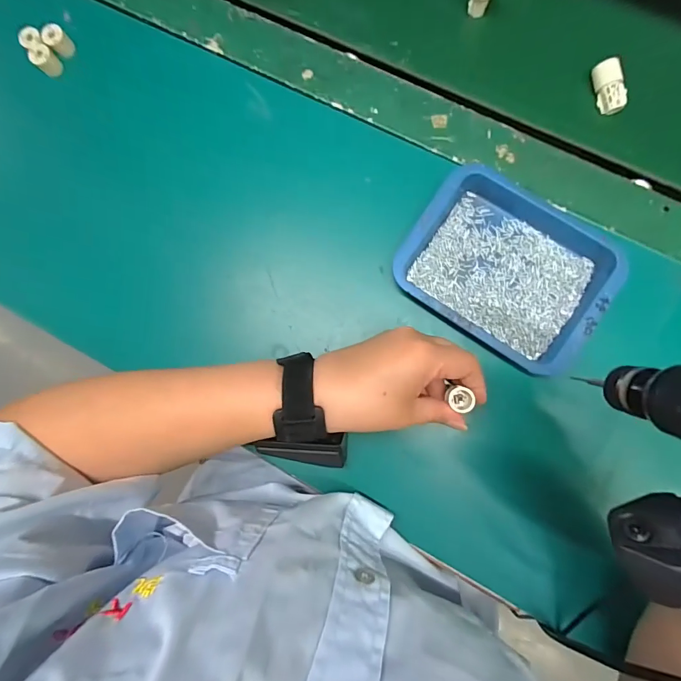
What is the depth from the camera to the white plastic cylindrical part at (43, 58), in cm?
36.9
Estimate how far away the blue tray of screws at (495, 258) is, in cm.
31.8
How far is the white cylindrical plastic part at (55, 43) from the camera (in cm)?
36.7
